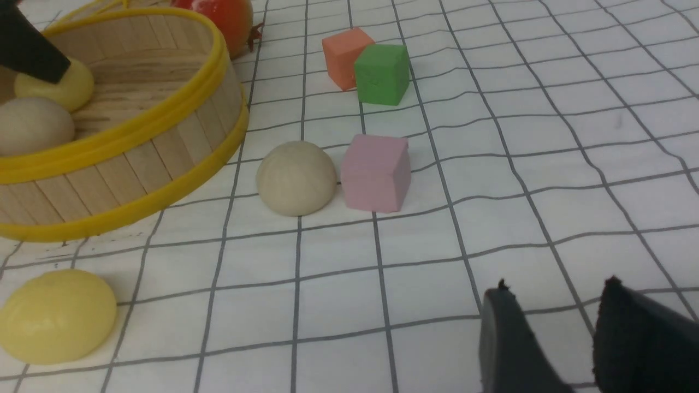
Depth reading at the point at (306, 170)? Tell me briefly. Approximately 313 millimeters.
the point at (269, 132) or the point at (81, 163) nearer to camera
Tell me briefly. The point at (81, 163) sits closer.
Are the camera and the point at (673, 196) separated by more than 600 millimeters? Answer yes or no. no
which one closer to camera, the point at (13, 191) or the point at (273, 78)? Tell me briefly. The point at (13, 191) is closest.
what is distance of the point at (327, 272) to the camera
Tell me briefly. The point at (327, 272) sits about 285 millimeters away.
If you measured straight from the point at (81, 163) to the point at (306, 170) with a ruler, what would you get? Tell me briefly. 139 millimeters or so.
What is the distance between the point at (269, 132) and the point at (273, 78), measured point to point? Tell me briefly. Close to 89 millimeters.
